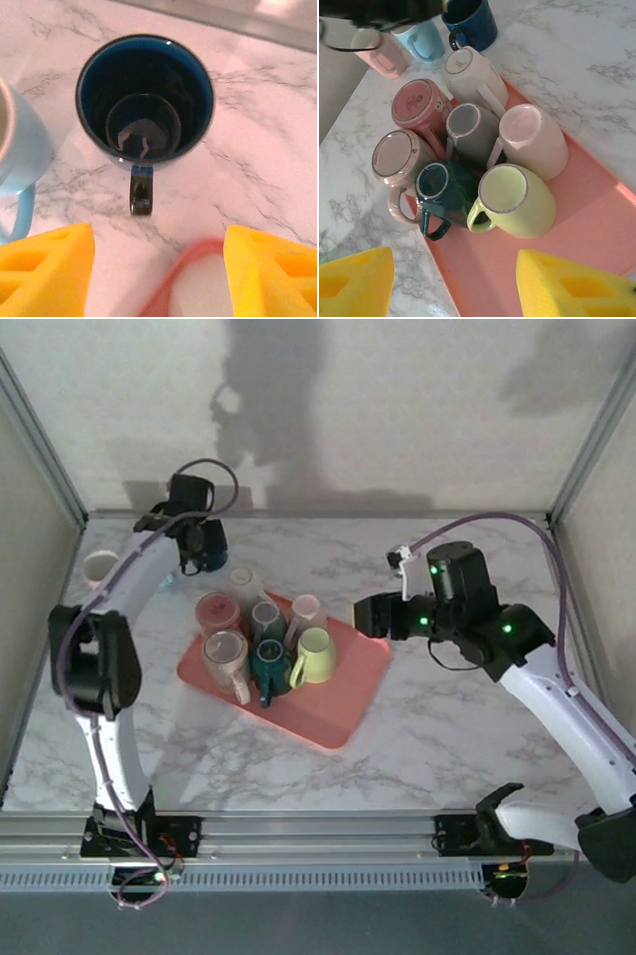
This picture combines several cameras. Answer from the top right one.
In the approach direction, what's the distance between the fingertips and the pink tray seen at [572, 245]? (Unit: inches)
7.1 inches in the pointing direction.
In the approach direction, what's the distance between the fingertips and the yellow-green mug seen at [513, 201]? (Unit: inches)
6.4 inches in the pointing direction.
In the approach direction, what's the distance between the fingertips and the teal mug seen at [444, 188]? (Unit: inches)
7.8 inches in the pointing direction.
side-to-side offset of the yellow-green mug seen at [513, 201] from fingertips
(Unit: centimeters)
About 6.1 centimeters to the right.
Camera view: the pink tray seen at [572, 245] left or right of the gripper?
I'd say right.
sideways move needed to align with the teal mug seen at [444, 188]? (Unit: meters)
Approximately 0.014 meters to the left.
